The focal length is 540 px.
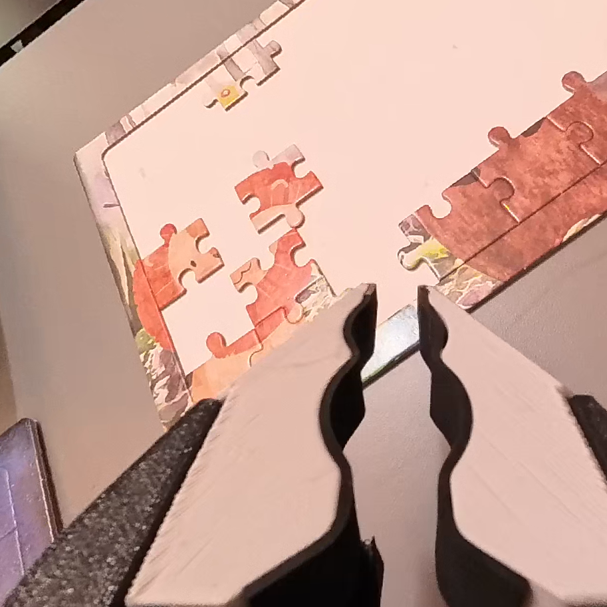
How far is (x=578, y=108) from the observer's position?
187mm

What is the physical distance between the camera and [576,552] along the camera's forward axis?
6.1cm

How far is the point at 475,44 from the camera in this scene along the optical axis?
0.23 m

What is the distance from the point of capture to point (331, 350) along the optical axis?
10.7 cm

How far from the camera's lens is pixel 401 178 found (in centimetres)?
21.4

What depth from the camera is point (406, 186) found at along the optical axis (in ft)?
0.69

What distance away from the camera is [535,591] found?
0.189 ft

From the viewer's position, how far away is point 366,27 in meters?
0.26

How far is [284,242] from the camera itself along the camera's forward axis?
22.9cm

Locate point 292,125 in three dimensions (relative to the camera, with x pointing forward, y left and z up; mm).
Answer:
(258, 0, 80)
